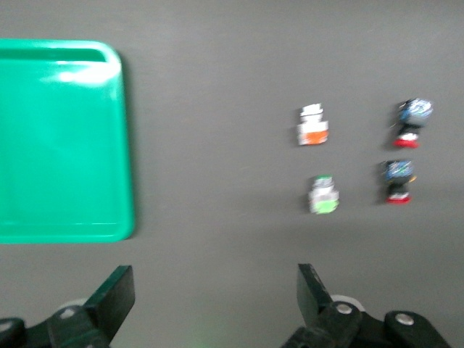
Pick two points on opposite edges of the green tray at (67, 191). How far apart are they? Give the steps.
Physical size ≈ 33.0 cm
Edges: (66, 40), (66, 241)
Size in the image = 241 - 40 = 201 px
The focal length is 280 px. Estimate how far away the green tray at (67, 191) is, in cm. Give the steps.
Depth = focal length · physical size / size in the image = 280 · 33.0 / 201 = 46.0 cm
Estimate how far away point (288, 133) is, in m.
0.491
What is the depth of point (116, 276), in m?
0.137
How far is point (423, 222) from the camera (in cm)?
53.2
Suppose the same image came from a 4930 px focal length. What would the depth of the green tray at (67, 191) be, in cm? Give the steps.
Depth = focal length · physical size / size in the image = 4930 · 33.0 / 201 = 809.4 cm
